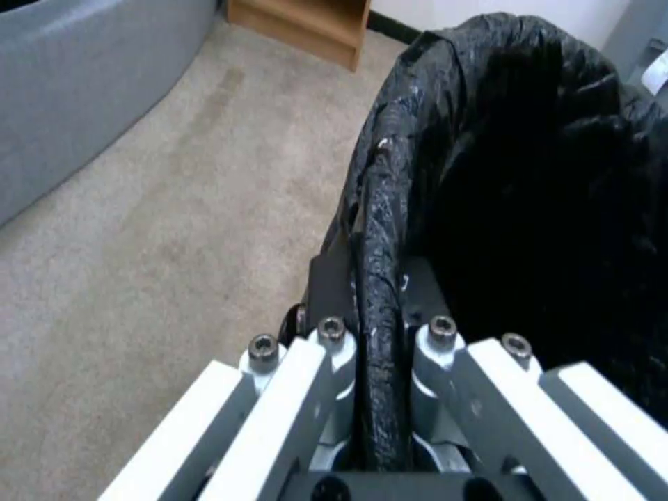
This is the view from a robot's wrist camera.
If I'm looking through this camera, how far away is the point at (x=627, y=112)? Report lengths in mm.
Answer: 169 millimeters
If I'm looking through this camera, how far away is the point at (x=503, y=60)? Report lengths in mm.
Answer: 148 millimeters
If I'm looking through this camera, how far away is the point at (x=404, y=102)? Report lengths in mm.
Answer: 124 millimeters
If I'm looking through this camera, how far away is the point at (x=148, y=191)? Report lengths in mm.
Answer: 586 millimeters
